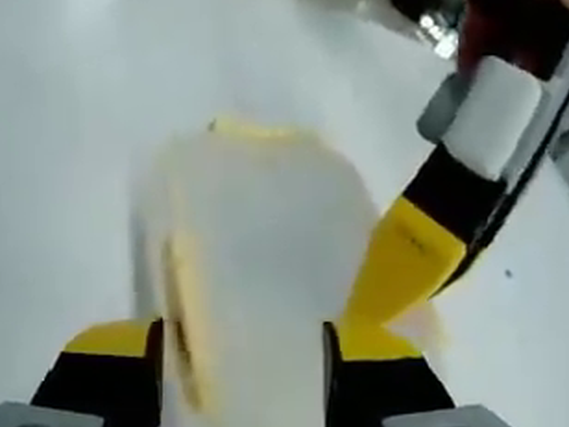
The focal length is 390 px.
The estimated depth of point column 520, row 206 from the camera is 0.51 m.
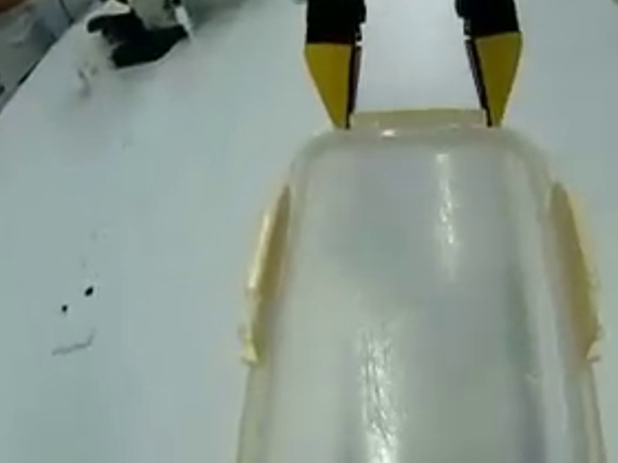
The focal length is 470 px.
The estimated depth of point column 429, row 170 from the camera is 0.19 m.
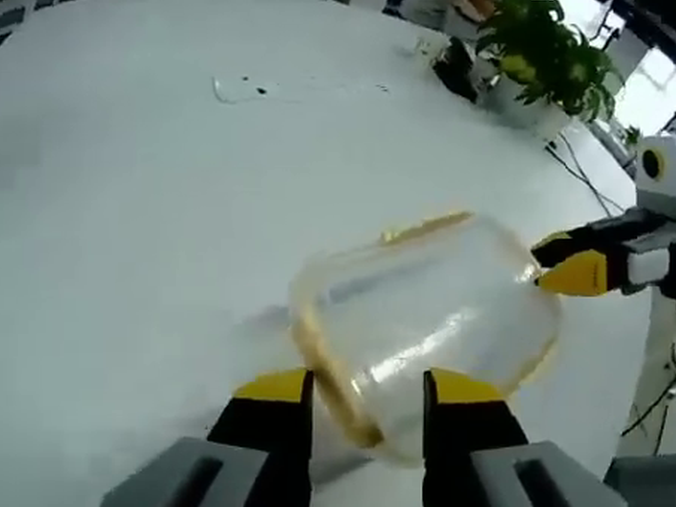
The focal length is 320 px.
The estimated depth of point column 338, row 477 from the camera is 0.15 m.
